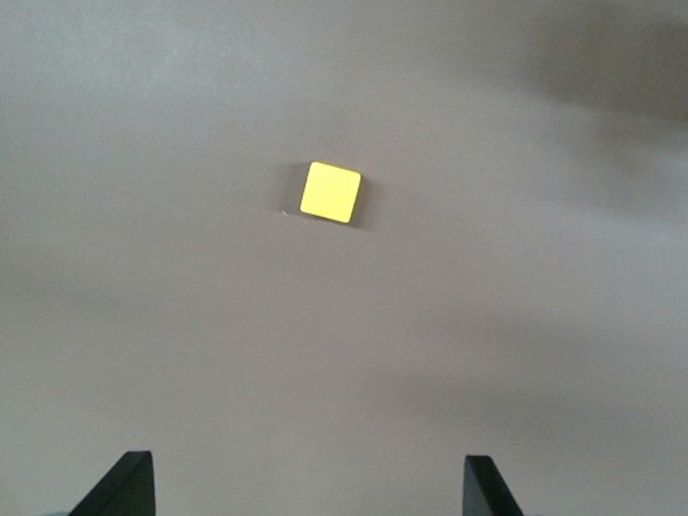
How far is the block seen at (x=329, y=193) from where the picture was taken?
516 millimeters.

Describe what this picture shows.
A single yellow block sits on a plain grey surface, with two dark gripper fingers visible at the bottom edge.

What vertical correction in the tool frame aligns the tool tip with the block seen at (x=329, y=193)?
99 millimeters up.

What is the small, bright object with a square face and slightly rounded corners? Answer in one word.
Block

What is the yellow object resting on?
A plain grey surface

